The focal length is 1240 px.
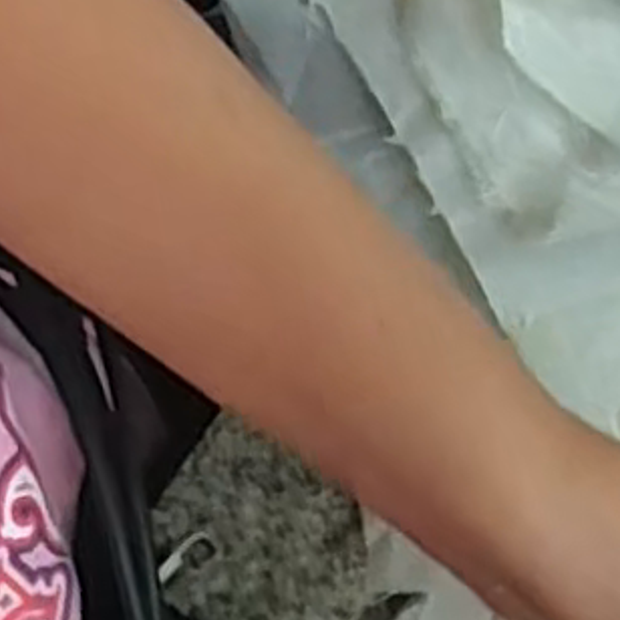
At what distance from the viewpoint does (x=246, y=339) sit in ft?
0.964

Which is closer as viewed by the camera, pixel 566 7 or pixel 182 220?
pixel 182 220

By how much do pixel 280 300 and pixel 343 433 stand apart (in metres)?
0.034

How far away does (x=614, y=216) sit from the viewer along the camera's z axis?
347 millimetres

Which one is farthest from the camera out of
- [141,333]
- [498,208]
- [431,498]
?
[498,208]

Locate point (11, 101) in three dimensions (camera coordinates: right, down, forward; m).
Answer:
(-0.067, -0.047, 0.285)

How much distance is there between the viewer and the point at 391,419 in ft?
0.906

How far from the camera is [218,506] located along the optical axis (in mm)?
403

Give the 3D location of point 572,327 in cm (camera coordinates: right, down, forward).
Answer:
(7.9, 0.5, 37.2)

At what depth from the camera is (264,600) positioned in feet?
1.300

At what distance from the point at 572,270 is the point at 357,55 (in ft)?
0.313

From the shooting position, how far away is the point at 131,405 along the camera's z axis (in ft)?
1.611

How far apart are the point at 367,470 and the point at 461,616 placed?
0.103m

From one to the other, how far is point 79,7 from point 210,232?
5.8 cm

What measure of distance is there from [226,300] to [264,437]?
4.74 inches

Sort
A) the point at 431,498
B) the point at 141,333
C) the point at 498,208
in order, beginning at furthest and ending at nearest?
the point at 498,208 → the point at 141,333 → the point at 431,498

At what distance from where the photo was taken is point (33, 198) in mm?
298

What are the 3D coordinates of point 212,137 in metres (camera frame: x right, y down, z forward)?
(-0.022, -0.038, 0.277)

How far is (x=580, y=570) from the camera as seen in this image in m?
0.260

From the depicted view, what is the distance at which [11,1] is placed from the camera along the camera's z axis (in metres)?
0.279

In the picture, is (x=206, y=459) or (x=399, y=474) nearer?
(x=399, y=474)

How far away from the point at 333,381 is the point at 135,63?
0.272ft

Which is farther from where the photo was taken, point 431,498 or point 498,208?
point 498,208
